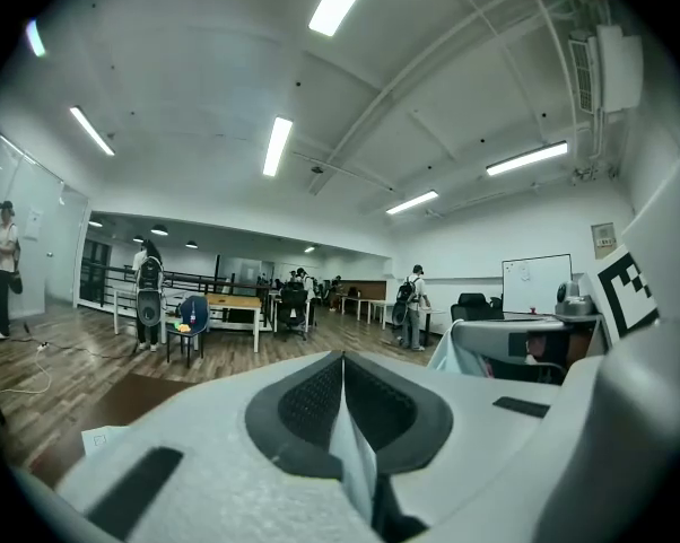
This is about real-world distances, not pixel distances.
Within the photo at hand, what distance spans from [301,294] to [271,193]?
2315 millimetres

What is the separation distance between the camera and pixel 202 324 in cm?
181.1

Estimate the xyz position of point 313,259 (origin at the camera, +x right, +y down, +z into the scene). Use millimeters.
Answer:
(-911, -426, 5805)

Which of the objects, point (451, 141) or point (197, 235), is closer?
point (451, 141)

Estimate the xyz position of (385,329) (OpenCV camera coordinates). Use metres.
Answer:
(1.227, 1.556, 4.406)

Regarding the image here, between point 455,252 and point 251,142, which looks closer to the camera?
point 251,142

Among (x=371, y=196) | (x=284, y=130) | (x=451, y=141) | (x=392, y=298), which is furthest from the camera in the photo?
(x=392, y=298)

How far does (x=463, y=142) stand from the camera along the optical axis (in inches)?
74.55

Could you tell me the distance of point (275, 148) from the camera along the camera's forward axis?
5.859ft

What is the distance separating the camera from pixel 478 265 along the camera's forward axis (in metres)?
2.954

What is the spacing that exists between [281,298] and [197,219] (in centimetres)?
236.2

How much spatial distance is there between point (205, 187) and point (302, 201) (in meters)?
2.151

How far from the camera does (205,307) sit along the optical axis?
6.154 ft

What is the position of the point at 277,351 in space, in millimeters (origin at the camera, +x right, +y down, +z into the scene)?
(-983, 1266, 2471)

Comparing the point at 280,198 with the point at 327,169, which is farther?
the point at 280,198

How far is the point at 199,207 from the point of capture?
2.748 meters

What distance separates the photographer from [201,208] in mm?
2774

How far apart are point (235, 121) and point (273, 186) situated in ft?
5.286

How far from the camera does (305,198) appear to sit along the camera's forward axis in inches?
150.51

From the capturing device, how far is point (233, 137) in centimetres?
225.0

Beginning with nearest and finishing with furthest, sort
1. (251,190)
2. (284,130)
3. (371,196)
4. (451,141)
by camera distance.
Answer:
(284,130) → (451,141) → (251,190) → (371,196)

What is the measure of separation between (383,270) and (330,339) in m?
2.907

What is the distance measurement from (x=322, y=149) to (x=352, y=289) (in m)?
4.879
